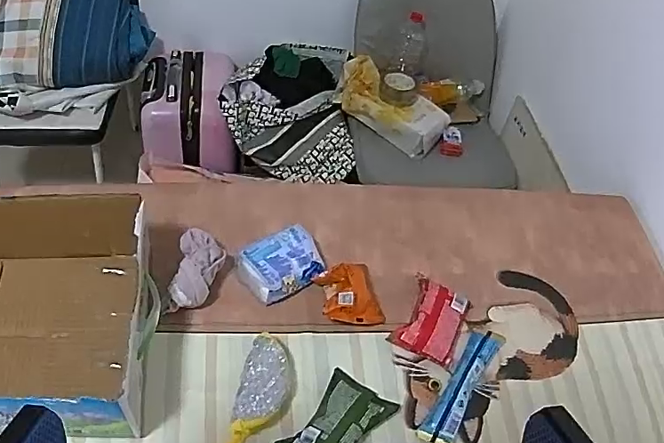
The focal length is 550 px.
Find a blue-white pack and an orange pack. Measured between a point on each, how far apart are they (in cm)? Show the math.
Blue-white pack: pixel (281, 260), depth ≈ 66.4 cm
Orange pack: pixel (349, 295), depth ≈ 62.9 cm
Gap across the image ≈ 8.9 cm
Depth gap = 66.4 − 62.9 = 3.5 cm
Distance = √(gap across the image² + depth gap²) = √(8.9² + 3.5²) = 9.6 cm
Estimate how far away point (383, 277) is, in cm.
70.0
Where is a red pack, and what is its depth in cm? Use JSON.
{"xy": [431, 317], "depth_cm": 62.9}
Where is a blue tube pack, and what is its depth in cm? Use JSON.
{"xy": [462, 389], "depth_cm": 58.4}
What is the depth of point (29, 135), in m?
1.264
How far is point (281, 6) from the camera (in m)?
1.332
